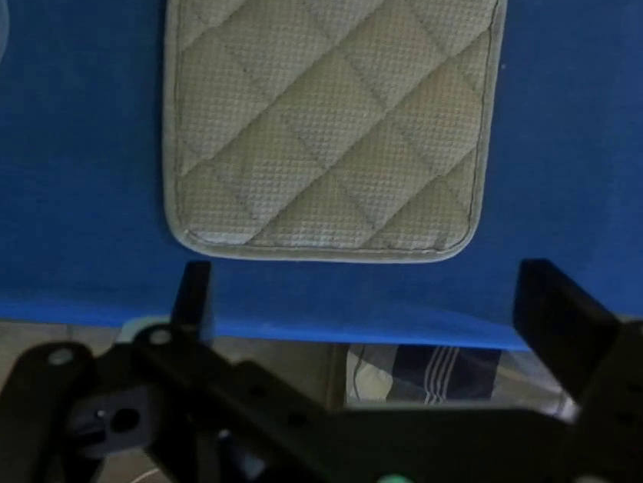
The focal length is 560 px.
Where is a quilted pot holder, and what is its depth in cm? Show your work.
Location: (334, 94)
Edge pixels: (163, 89), (494, 98)
Size in pixels = √((494 − 163)² + (98 − 89)²) = 331 px
True size ≈ 20.9 cm
Distance from the camera = focal length × true size ÷ size in pixels = 560 × 20.9 ÷ 331 = 35.4 cm
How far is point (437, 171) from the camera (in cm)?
36.1
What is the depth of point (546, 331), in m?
0.144
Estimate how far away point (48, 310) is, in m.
0.332
